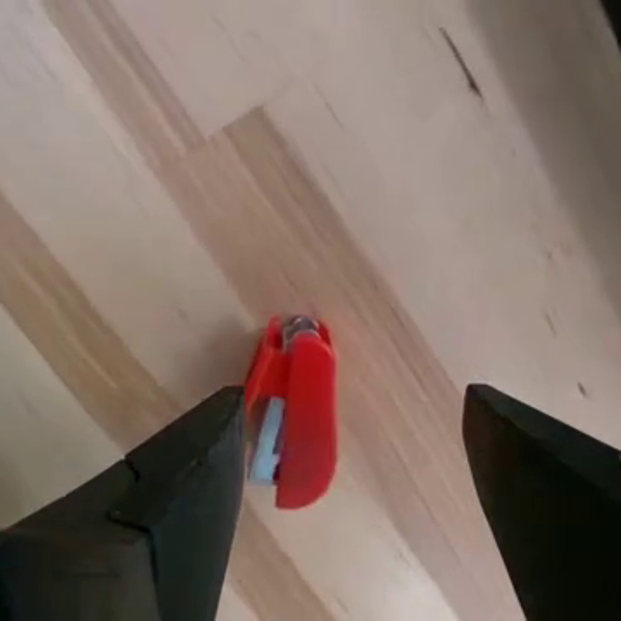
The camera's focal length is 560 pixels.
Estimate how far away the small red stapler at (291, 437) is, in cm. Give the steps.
True size ≈ 4.0 cm
Endpoints: (291, 316), (291, 509)
Apparent size = 509 − 316 = 193 px
Depth = focal length × true size ÷ apparent size = 560 × 4.0 ÷ 193 = 11.6 cm
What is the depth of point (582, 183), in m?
0.12
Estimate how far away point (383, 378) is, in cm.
12.9
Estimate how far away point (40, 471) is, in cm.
12.8
